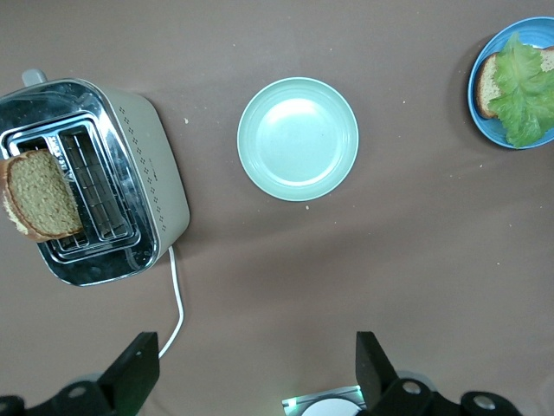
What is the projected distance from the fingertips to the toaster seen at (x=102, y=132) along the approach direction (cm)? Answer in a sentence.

The remaining forward travel before the fingers are even with the toaster seen at (x=102, y=132) is 23.8 cm.

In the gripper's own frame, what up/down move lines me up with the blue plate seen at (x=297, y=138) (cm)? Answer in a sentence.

The TCP, moving up or down in gripper coordinates to center on the blue plate seen at (x=297, y=138), needs to go 15.0 cm up.

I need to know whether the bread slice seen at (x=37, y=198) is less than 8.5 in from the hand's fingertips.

Nope

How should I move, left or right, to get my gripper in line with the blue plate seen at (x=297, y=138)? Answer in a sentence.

To center on the blue plate seen at (x=297, y=138), the arm must translate right.

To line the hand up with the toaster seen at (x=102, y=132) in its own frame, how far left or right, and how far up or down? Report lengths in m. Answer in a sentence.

To center the toaster seen at (x=102, y=132) on the tool axis, the gripper moves 0.198 m to the left and 0.135 m up.

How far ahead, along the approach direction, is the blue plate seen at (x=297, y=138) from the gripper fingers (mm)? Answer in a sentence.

Counting only the direction the gripper points, the blue plate seen at (x=297, y=138) is ahead of the jaw tips by 416 mm.

